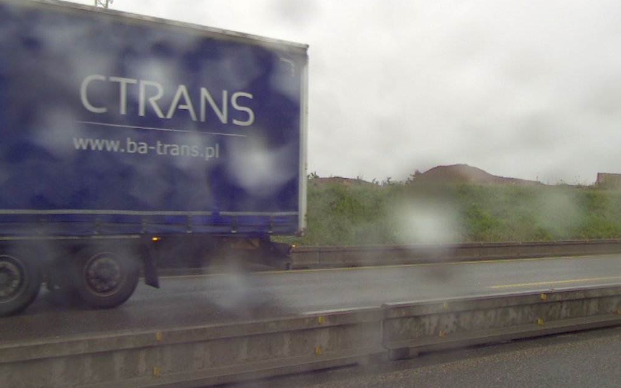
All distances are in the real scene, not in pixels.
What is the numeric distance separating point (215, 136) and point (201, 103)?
52 cm

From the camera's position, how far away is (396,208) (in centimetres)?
2567

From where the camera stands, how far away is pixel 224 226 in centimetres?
918

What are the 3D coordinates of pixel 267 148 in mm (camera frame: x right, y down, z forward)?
(-680, -686, 9530)

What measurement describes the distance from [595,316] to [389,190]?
21426 mm

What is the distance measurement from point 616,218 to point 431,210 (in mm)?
20801

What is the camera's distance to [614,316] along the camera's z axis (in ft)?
18.7

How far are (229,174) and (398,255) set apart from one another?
731 centimetres

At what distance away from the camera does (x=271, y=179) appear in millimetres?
9457

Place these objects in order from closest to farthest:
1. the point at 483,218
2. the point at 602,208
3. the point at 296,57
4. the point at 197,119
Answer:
1. the point at 602,208
2. the point at 197,119
3. the point at 296,57
4. the point at 483,218

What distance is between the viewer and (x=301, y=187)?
32.7 feet

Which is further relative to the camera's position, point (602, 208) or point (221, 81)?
point (221, 81)

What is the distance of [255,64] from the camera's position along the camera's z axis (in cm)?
943

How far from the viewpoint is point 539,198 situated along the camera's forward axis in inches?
1232

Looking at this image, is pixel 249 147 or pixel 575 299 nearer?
pixel 575 299

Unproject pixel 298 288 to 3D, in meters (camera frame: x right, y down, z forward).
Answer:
(-0.21, 1.48, 9.89)

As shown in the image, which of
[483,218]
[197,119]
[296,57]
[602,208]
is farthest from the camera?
[483,218]

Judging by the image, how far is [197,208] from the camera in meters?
8.98

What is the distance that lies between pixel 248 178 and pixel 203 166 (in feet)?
2.36

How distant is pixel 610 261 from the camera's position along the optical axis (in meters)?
5.75

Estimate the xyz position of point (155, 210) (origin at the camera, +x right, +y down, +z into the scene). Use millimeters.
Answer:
(-2251, 227, 8659)

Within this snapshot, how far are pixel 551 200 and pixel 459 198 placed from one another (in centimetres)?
632

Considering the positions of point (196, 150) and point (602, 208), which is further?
point (196, 150)
